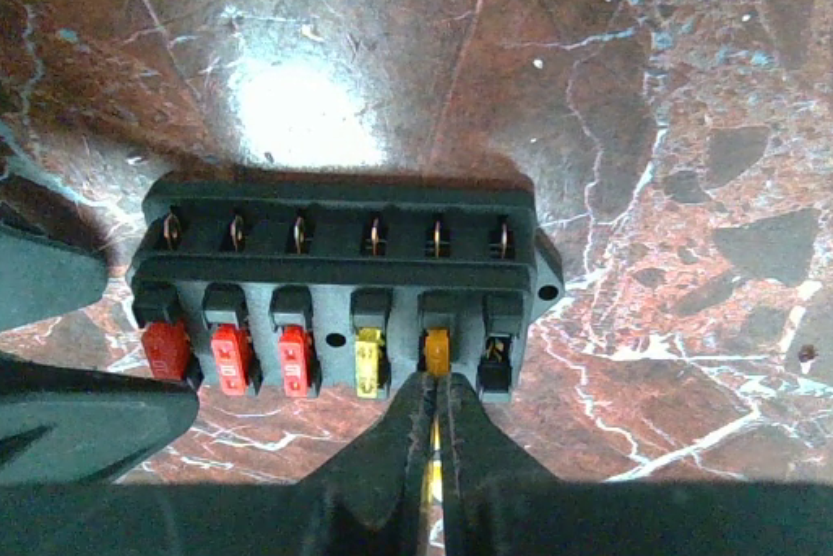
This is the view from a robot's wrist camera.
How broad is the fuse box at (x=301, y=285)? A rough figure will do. Maybe 2 inches.
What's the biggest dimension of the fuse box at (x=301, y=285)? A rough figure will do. I'd guess 4 inches.
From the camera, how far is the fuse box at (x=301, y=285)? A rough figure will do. Roughly 5 inches.
